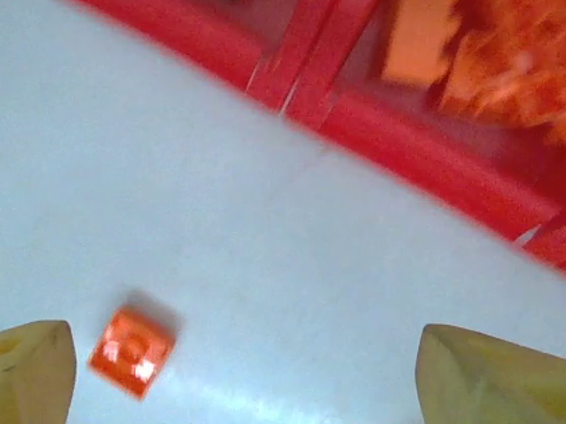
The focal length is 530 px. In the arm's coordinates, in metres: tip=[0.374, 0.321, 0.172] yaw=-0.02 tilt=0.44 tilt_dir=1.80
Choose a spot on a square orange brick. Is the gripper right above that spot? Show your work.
Square orange brick: pixel (133, 348)
Going straight down, the gripper lands at: (283, 219)
Error right in the image ~ -0.070 m
Error up in the image ~ -0.061 m
Image right, in the arm's axes = (cos(yaw), sin(yaw)) = (cos(-0.02), sin(-0.02)) = (1.000, -0.020)
Image up, in the arm's axes = (-sin(yaw), cos(yaw)) = (0.020, 1.000)
Move = error right * image right + error up * image up = -0.070 * (1.000, -0.020) + (-0.061) * (0.020, 1.000) = (-0.071, -0.060) m
New position = tip + move = (0.374, 0.321) + (-0.071, -0.060) = (0.303, 0.261) m
Distance to move = sqrt((-0.071)**2 + (-0.060)**2) = 0.093 m
Lined up (within 0.02 m)? 0.093 >= 0.02, so no
